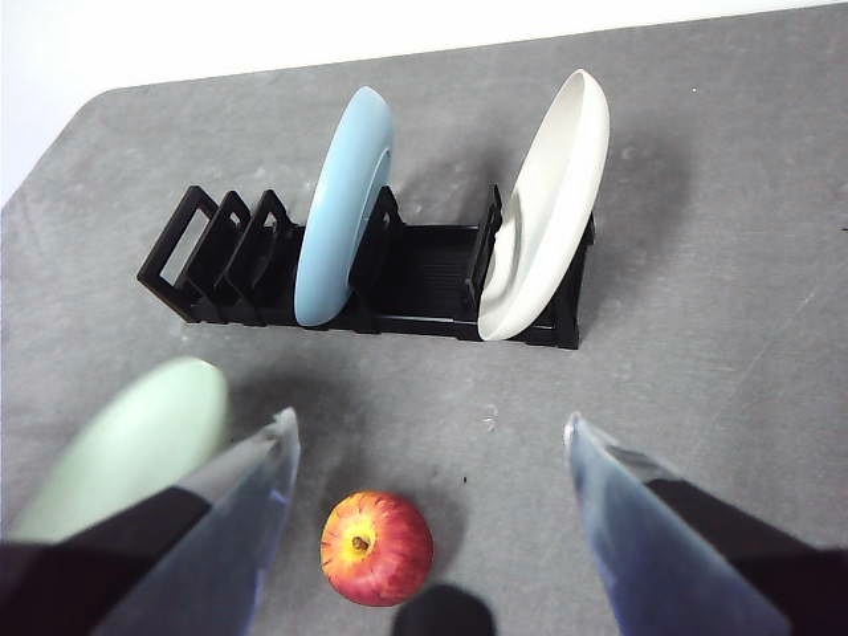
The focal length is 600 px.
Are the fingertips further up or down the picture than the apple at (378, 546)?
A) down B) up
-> B
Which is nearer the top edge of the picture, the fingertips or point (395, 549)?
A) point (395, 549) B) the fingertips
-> B
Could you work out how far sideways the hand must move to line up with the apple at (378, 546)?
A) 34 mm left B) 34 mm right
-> A
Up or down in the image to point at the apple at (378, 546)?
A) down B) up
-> A
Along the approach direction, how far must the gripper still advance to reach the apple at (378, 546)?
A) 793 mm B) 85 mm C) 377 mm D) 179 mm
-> D
